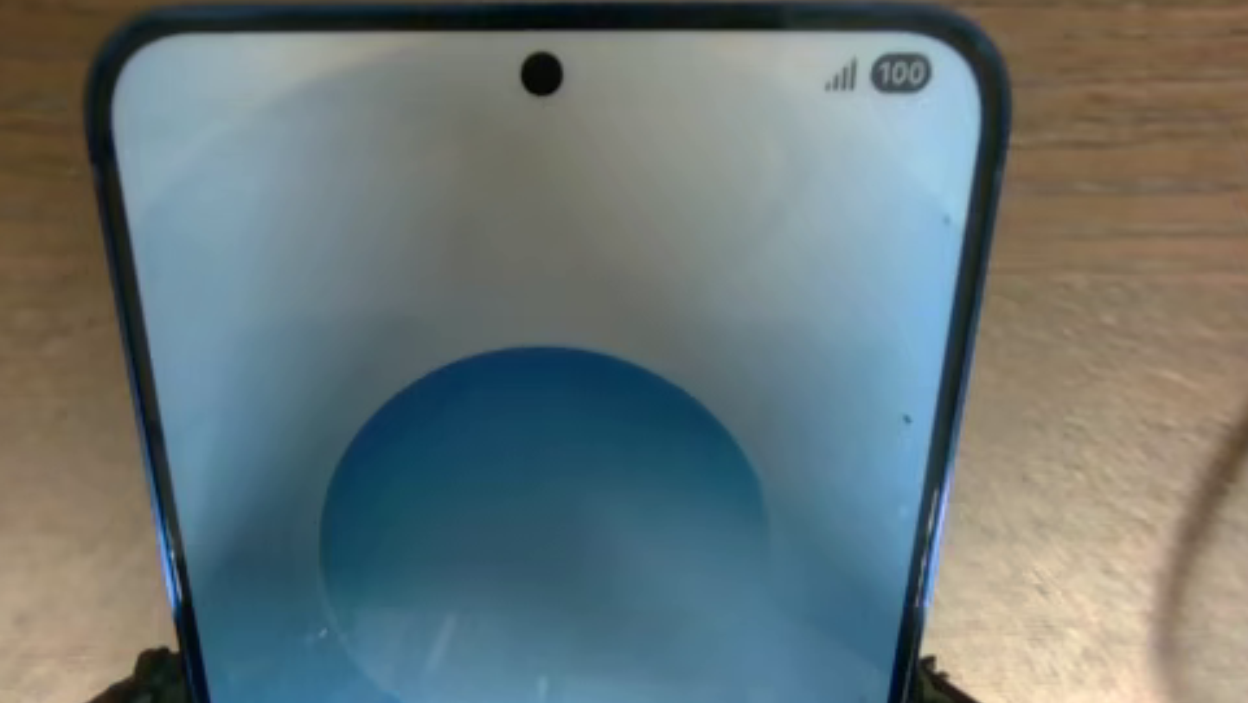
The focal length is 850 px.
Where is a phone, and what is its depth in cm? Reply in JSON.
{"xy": [551, 250], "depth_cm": 7.0}
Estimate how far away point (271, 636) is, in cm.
8.3
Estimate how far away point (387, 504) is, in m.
0.078
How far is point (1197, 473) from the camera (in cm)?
16.0
